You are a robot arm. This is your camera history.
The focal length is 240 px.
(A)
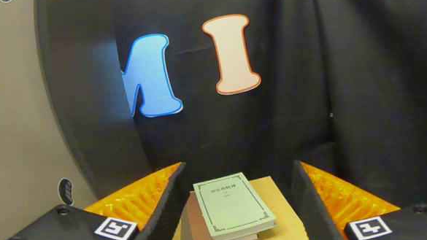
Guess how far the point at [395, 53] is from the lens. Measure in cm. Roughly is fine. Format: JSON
{"answer_cm": 47}

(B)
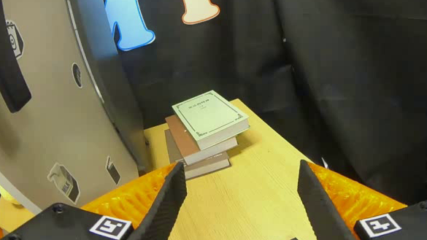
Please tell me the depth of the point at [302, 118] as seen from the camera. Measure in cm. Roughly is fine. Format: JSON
{"answer_cm": 102}

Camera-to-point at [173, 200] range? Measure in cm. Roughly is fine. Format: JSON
{"answer_cm": 13}

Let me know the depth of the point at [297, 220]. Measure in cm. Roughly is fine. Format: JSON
{"answer_cm": 45}

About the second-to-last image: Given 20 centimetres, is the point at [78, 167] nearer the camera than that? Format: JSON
{"answer": false}

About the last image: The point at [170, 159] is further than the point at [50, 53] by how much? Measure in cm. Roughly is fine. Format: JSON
{"answer_cm": 42}

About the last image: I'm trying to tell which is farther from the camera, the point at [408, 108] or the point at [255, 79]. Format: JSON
{"answer": "point at [255, 79]"}

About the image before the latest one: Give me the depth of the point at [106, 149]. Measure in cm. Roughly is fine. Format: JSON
{"answer_cm": 40}

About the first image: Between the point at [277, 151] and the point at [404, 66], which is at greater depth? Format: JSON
{"answer": "point at [277, 151]"}

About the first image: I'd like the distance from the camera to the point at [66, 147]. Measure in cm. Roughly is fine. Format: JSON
{"answer_cm": 29}

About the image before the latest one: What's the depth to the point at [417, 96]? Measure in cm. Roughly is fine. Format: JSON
{"answer_cm": 45}

